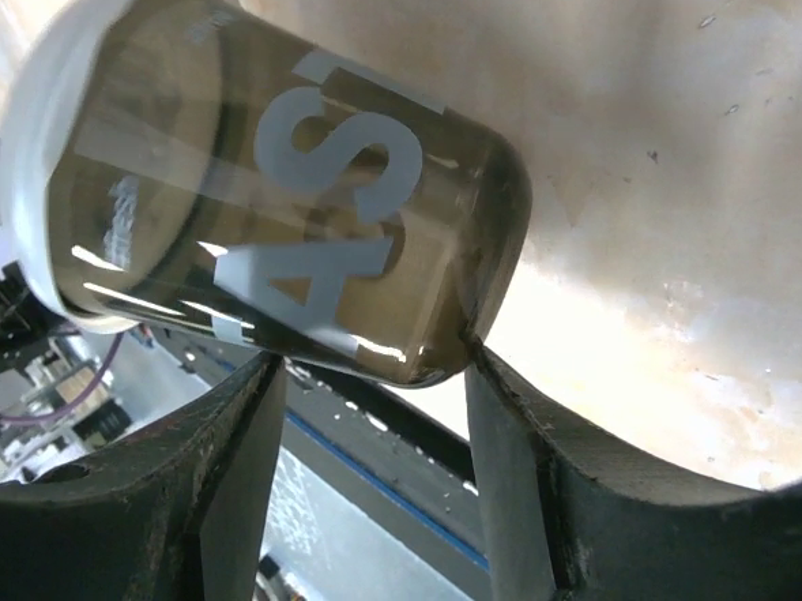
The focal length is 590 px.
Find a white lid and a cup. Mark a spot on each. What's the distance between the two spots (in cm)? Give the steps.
White lid: at (46, 96), depth: about 10.5 cm
Cup: at (251, 198), depth: about 10.9 cm
Offset across the image: about 4.0 cm
Depth offset = 10.9 - 10.5 = 0.4 cm
Straight-line distance = sqrt(offset across the image^2 + depth offset^2) = sqrt(4.0^2 + 0.4^2) = 4.0 cm
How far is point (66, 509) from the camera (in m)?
0.048
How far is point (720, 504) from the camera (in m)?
0.041
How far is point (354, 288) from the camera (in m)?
0.113
